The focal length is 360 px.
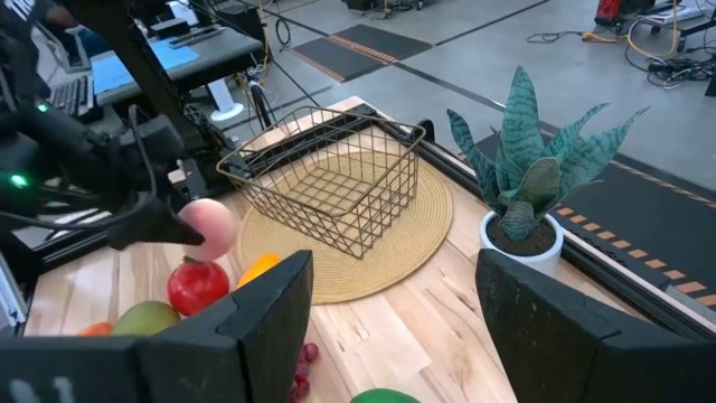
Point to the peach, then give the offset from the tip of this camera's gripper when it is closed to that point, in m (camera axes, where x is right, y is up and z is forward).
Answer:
(207,228), offset (-0.199, -0.011, 0.334)

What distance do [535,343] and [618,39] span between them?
3992 millimetres

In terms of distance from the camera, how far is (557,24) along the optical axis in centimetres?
362.6

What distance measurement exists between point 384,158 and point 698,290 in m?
1.285

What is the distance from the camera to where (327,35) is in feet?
15.944

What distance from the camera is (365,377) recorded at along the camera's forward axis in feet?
1.362

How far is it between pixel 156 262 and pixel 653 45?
3.693 meters

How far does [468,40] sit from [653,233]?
9.532 ft

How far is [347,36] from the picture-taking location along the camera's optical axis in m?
4.626

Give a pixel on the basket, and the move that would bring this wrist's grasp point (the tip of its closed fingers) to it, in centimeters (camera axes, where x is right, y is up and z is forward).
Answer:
[336, 178], offset (-5.9, 7.1, 61.5)

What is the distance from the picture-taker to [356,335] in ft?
1.502

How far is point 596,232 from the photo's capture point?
150.5cm

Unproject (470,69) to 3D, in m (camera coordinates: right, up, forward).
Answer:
(0.969, 1.190, 3.174)

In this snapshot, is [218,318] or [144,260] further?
[144,260]

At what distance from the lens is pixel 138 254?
0.666 metres

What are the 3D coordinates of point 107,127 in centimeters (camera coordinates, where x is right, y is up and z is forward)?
(-72.3, 22.3, 102.3)

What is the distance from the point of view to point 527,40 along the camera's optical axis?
343.3cm

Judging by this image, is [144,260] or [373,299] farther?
[144,260]
